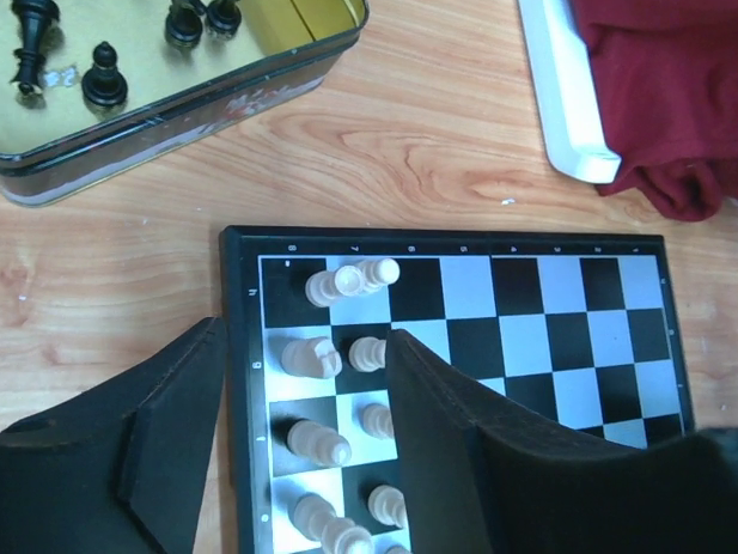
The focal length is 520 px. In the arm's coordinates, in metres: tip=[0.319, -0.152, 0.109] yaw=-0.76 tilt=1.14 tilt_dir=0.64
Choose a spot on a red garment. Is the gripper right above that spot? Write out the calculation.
Red garment: pixel (693, 40)
Spot straight below the gripper: (240, 354)
Offset right in the image ≈ 0.243 m
Offset up in the image ≈ 0.187 m
Image right, in the arm's axes = (cos(yaw), sin(yaw)) = (cos(-0.76), sin(-0.76)) = (0.725, -0.689)
Image up, in the arm's axes = (-sin(yaw), cos(yaw)) = (0.689, 0.725)
Move = offset right × image right + offset up × image up = 0.243 × (0.725, -0.689) + 0.187 × (0.689, 0.725) = (0.305, -0.032) m
Target = tip + move = (0.319, -0.152) + (0.305, -0.032) = (0.624, -0.184) m
Length of the move = √(0.305² + (-0.032)²) = 0.307 m
Lined up (within 0.02 m)? 0.307 ≥ 0.02, so no
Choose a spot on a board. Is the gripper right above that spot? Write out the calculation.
Board: pixel (541, 311)
Spot straight below the gripper: (240, 354)
Offset right in the image ≈ 0.166 m
Offset up in the image ≈ 0.030 m
Image right, in the arm's axes = (cos(yaw), sin(yaw)) = (cos(-0.76), sin(-0.76)) = (0.725, -0.689)
Image up, in the arm's axes = (-sin(yaw), cos(yaw)) = (0.689, 0.725)
Move = offset right × image right + offset up × image up = 0.166 × (0.725, -0.689) + 0.030 × (0.689, 0.725) = (0.141, -0.093) m
Target = tip + move = (0.319, -0.152) + (0.141, -0.093) = (0.460, -0.245) m
Length of the move = √(0.141² + (-0.093)²) = 0.169 m
Lined up (within 0.02 m)? 0.169 ≥ 0.02, so no
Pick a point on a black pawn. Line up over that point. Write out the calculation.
Black pawn: pixel (104, 84)
Spot straight below the gripper: (240, 354)
Offset right in the image ≈ -0.067 m
Offset up in the image ≈ 0.111 m
Image right, in the arm's axes = (cos(yaw), sin(yaw)) = (cos(-0.76), sin(-0.76)) = (0.725, -0.689)
Image up, in the arm's axes = (-sin(yaw), cos(yaw)) = (0.689, 0.725)
Move = offset right × image right + offset up × image up = -0.067 × (0.725, -0.689) + 0.111 × (0.689, 0.725) = (0.028, 0.127) m
Target = tip + move = (0.319, -0.152) + (0.028, 0.127) = (0.347, -0.025) m
Length of the move = √(0.028² + 0.127²) = 0.130 m
Lined up before the move (within 0.02 m)? 0.130 ≥ 0.02, so no
